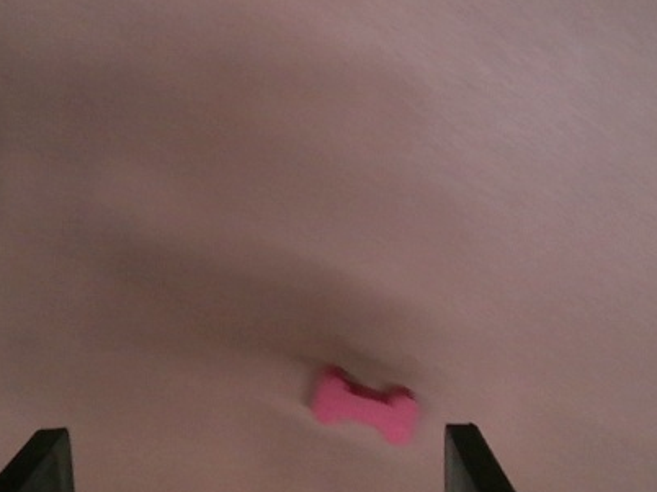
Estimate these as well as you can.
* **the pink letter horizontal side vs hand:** Right.
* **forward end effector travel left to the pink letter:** 1.5 inches.
